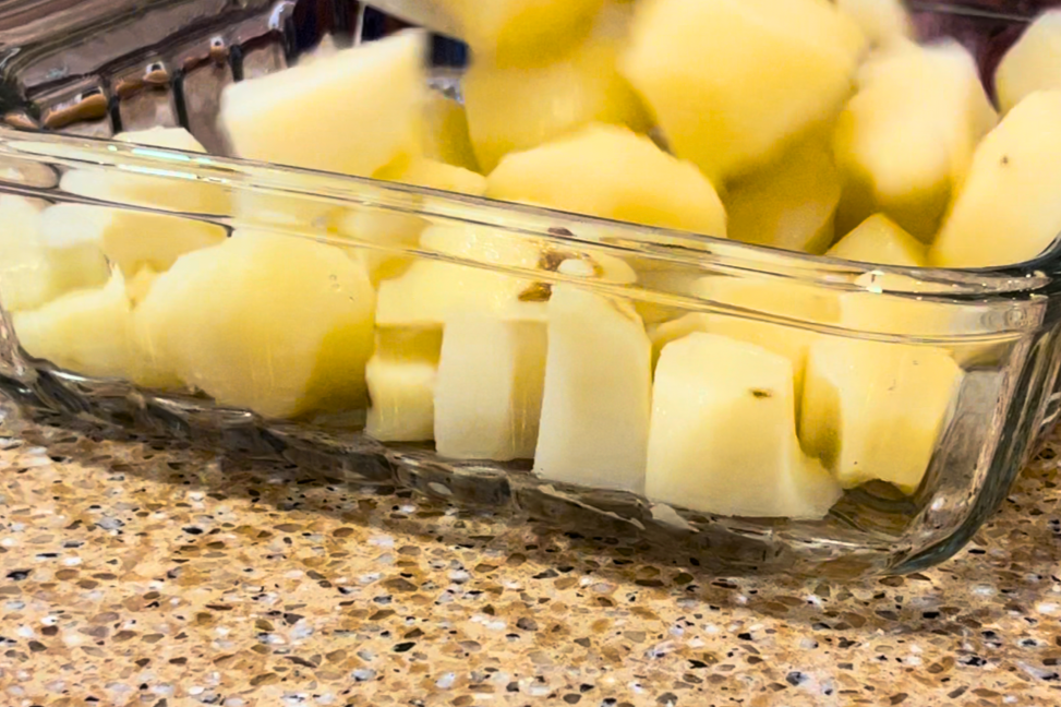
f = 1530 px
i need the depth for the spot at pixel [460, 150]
Approximately 32.9 cm.
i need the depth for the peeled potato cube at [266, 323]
Approximately 28.5 cm.
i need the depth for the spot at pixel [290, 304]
Approximately 28.5 cm.
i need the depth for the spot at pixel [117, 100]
Approximately 37.7 cm.
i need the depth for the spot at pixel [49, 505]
Approximately 29.9 cm.
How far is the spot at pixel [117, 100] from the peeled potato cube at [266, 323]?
Approximately 12.0 cm.
